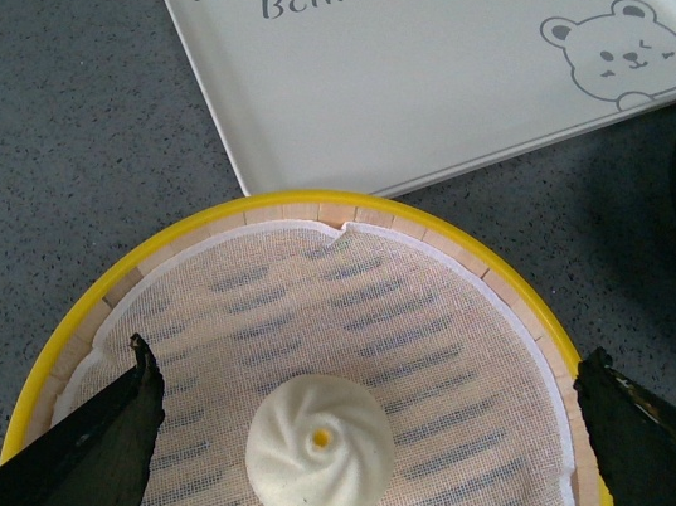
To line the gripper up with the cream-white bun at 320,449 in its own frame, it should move 0.009 m to the left and 0.073 m down.
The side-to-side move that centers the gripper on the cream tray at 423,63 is 0.064 m to the right.
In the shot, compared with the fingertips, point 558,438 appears lower.
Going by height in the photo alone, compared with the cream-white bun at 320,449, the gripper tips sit higher.
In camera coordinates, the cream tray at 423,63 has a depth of 0.356 m.
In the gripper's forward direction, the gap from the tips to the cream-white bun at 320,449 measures 0.044 m.
